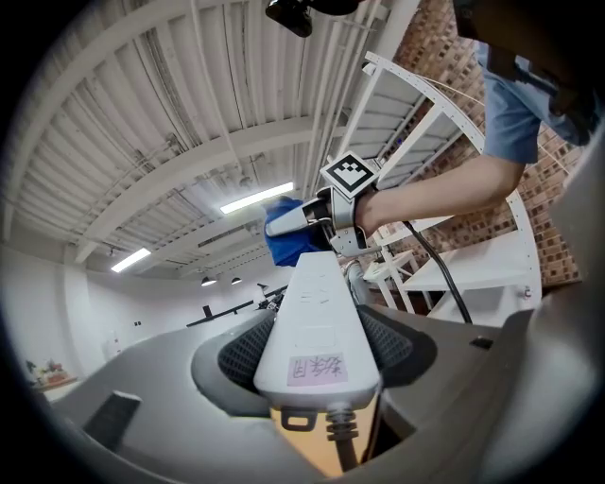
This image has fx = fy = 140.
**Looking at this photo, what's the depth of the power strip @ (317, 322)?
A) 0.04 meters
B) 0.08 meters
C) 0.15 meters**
B) 0.08 meters

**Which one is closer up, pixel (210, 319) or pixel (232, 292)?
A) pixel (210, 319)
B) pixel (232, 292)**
A) pixel (210, 319)

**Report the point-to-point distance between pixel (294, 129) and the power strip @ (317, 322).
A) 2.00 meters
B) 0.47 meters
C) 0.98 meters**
A) 2.00 meters

